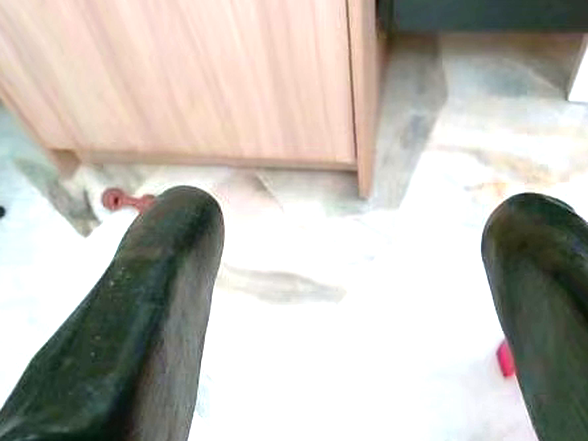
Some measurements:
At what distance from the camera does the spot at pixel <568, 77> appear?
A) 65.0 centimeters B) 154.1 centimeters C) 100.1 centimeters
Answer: C
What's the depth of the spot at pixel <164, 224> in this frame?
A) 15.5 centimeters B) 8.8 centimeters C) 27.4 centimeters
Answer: B
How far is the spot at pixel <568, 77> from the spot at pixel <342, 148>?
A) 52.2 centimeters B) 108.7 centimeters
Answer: A
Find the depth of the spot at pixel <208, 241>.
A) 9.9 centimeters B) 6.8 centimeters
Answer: A
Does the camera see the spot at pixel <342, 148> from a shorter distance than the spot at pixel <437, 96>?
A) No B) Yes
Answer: B
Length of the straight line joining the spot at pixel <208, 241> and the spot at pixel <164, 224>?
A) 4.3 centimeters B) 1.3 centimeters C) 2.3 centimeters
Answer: B
